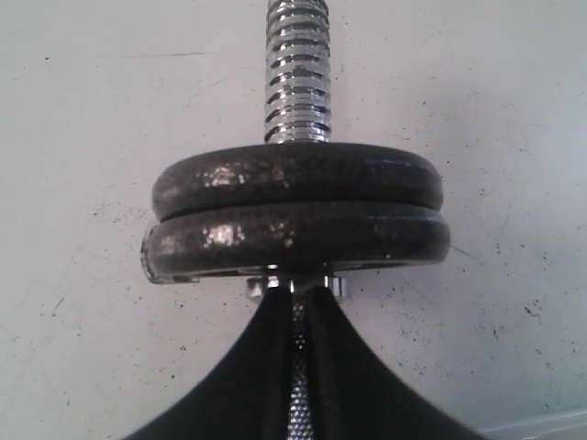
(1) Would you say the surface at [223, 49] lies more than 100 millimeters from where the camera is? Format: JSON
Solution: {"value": true}
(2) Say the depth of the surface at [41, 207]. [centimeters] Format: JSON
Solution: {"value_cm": 16.3}
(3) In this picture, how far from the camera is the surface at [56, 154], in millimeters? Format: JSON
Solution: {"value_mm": 171}
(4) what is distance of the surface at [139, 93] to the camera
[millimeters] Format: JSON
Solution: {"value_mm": 186}
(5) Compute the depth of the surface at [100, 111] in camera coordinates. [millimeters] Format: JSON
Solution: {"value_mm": 180}
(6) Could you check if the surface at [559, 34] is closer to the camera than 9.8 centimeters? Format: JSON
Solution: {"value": false}
